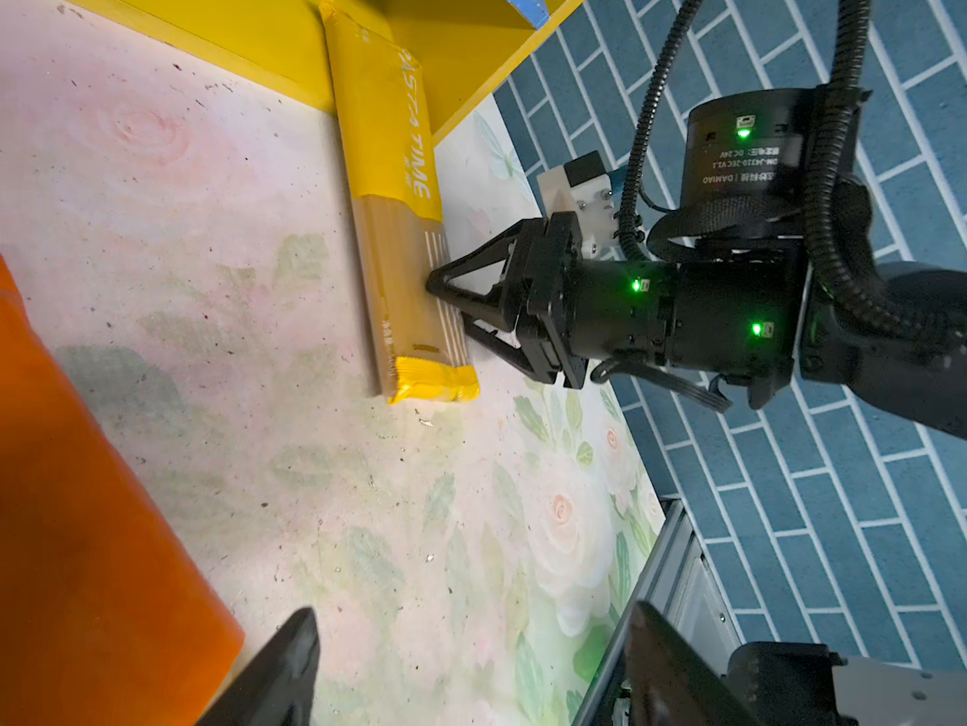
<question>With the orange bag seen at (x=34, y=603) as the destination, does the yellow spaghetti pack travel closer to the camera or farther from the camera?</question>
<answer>closer</answer>
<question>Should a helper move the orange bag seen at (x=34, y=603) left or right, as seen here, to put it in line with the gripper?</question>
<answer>right</answer>
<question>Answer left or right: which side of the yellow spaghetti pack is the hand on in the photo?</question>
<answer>right</answer>
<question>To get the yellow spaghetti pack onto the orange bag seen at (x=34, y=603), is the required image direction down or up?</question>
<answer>down</answer>
